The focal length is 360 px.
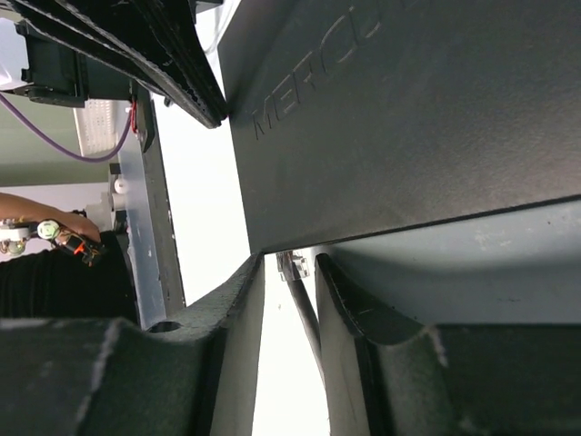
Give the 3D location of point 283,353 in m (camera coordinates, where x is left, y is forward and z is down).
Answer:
(0.004, 0.202, 0.078)

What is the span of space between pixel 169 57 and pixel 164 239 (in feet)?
1.24

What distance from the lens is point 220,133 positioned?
0.25 meters

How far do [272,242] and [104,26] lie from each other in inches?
3.62

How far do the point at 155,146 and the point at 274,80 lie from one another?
1.231 feet

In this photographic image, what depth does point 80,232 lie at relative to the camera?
3.195 feet

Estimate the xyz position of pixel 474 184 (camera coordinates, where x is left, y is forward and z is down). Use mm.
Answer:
(-34, 66, -6)

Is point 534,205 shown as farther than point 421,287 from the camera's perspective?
No

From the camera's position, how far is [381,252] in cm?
12.3

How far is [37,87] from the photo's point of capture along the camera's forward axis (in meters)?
0.41

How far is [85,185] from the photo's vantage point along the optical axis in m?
2.10

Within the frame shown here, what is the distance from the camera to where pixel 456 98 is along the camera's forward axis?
0.07m

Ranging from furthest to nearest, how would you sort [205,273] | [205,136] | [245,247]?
[205,273] → [205,136] → [245,247]

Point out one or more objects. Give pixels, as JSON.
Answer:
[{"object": "dark cable", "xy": [308, 322]}, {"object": "clear plug", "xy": [295, 265]}]

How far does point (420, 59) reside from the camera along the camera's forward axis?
73mm

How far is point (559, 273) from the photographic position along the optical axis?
0.248 feet

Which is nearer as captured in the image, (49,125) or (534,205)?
(534,205)

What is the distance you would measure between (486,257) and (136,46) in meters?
0.12
